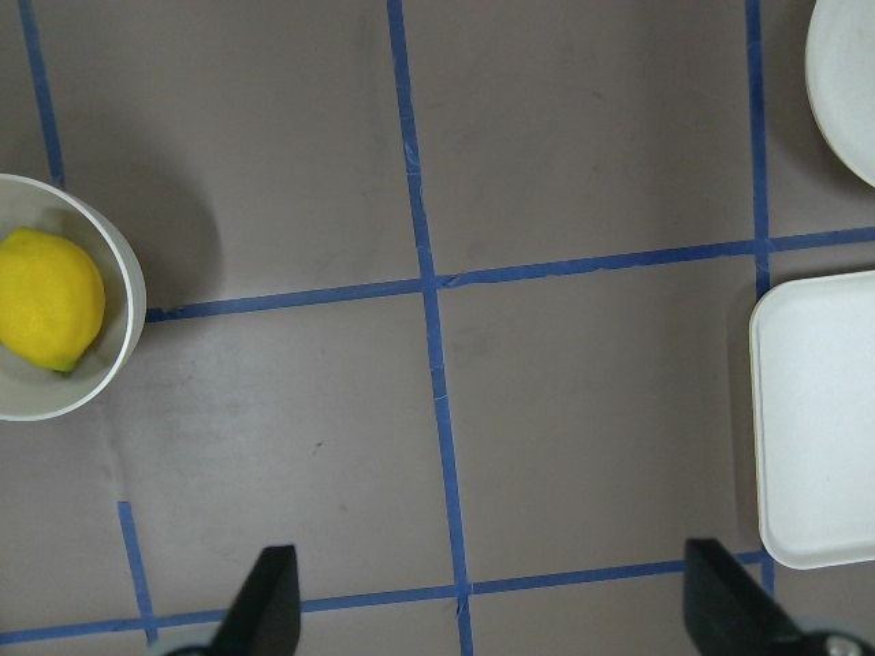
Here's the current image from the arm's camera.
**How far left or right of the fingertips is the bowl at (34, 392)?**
Left 28.3 cm.

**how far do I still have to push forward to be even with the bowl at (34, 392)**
About 25.6 cm.

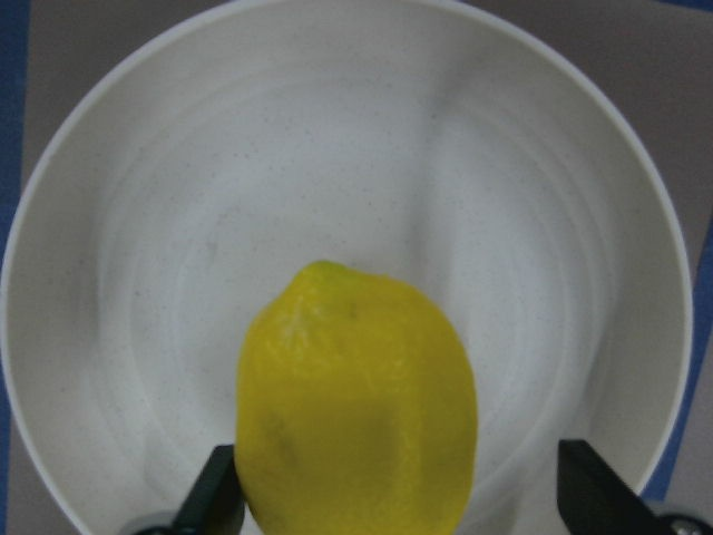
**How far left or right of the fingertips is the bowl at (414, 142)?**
Right 0.5 cm.

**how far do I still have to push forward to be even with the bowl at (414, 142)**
About 0.9 cm.

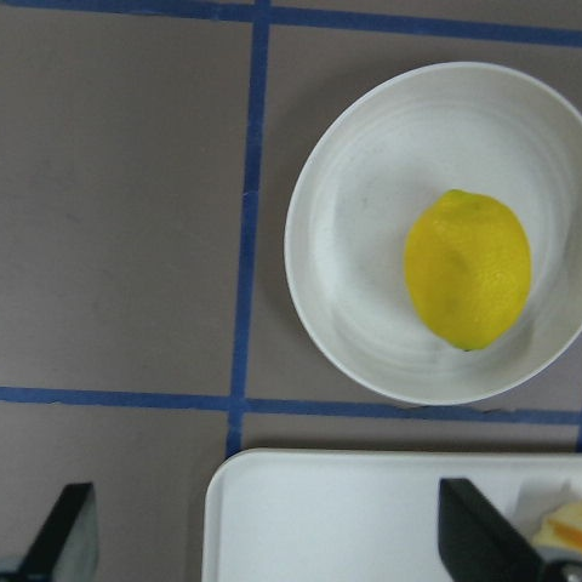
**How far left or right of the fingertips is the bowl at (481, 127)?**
Right 14.2 cm.

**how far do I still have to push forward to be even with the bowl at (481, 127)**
About 19.2 cm.

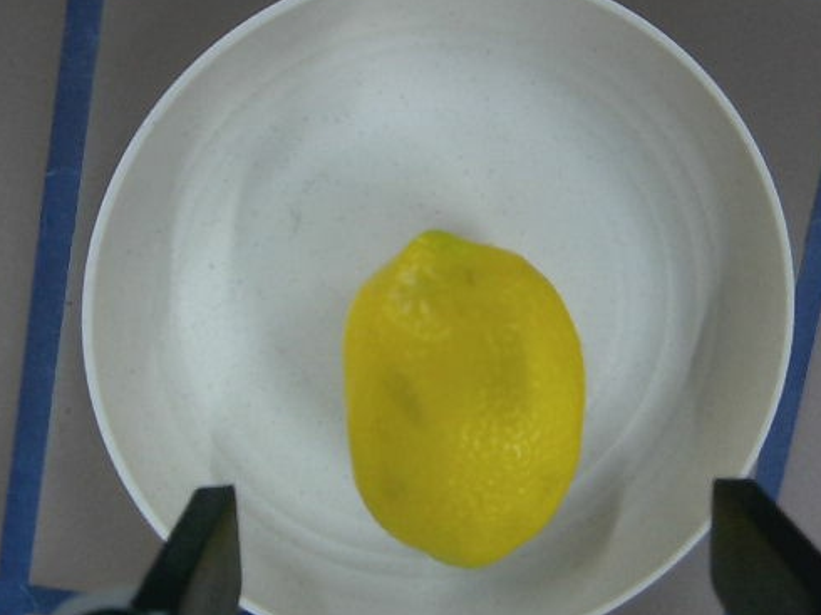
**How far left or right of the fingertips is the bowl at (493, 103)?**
Right 1.1 cm.

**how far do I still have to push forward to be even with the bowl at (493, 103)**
About 7.8 cm.

